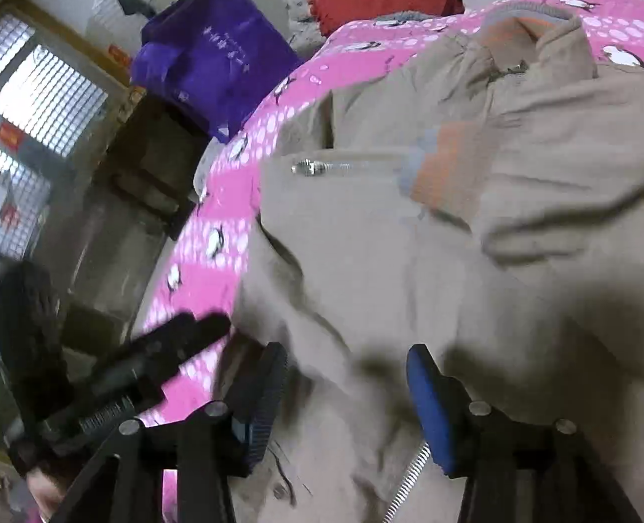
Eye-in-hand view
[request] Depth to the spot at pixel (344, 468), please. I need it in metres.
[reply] The depth is 0.150 m.
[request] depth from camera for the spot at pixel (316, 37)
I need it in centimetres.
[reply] Its depth is about 71.5 cm.
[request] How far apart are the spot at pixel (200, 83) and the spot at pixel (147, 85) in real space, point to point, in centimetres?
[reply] Roughly 15.3 cm.
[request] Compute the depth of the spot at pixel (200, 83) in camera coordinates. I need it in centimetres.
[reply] The spot at pixel (200, 83) sits about 52.0 cm away.
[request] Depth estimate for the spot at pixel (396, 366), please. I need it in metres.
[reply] It's about 0.166 m away.
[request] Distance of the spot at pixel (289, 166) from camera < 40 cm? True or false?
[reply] true
